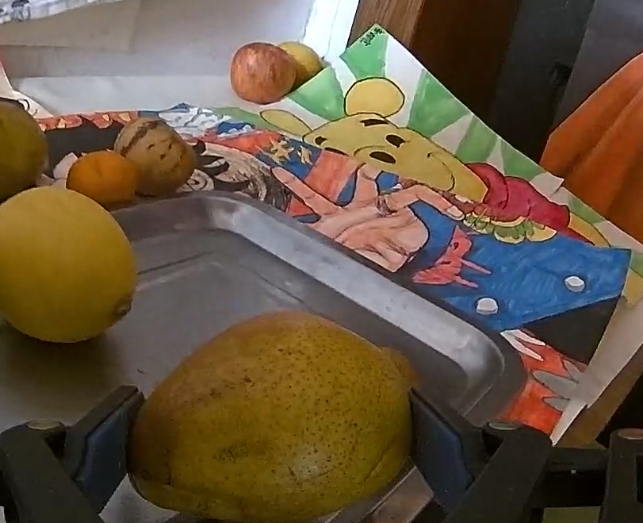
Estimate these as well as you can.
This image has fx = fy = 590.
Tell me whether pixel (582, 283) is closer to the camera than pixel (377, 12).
Yes
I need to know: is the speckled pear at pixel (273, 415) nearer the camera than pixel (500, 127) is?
Yes
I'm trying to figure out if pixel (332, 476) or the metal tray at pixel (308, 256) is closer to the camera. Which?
Pixel (332, 476)
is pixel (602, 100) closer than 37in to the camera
Yes
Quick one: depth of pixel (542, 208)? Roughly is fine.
20in
